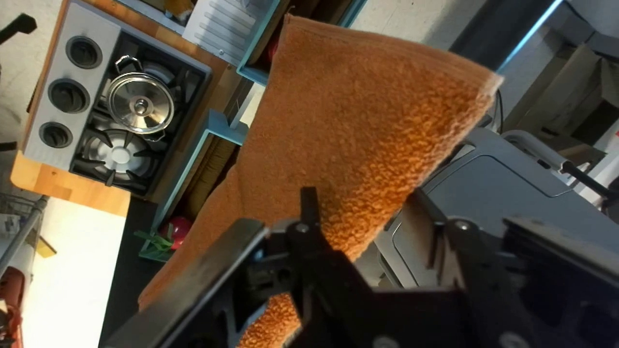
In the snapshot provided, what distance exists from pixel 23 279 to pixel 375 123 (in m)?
1.32

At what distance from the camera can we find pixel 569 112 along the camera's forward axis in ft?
4.18

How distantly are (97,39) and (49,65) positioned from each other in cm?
8.5

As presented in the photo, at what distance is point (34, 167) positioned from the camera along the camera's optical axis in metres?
0.62

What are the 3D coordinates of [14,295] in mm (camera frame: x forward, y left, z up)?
(1007, 833, -346)

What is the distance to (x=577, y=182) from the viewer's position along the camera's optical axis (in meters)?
0.86

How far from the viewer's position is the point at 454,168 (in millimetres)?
905

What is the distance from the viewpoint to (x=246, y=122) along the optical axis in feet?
1.83

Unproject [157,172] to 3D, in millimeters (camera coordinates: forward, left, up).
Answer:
(637, 272, 3)

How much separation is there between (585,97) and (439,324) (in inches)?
60.22

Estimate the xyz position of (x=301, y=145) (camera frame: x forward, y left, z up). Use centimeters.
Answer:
(19.0, 0.4, 1.5)

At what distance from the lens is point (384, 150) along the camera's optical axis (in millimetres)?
145

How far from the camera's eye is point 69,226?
126.2cm

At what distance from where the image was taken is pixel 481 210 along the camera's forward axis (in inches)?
31.95

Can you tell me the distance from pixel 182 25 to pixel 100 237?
1032 mm

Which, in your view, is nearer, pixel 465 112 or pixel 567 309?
pixel 567 309

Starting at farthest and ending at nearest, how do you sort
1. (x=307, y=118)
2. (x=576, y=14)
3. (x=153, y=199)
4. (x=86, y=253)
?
(x=86, y=253) > (x=576, y=14) > (x=153, y=199) > (x=307, y=118)

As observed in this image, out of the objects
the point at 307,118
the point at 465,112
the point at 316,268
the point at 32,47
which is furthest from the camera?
the point at 32,47

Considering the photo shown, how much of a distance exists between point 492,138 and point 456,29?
17.42 inches

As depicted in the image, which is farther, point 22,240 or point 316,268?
point 22,240

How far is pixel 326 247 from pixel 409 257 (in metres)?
0.82

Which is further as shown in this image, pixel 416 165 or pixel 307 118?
pixel 307 118

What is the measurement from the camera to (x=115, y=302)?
20.00 inches
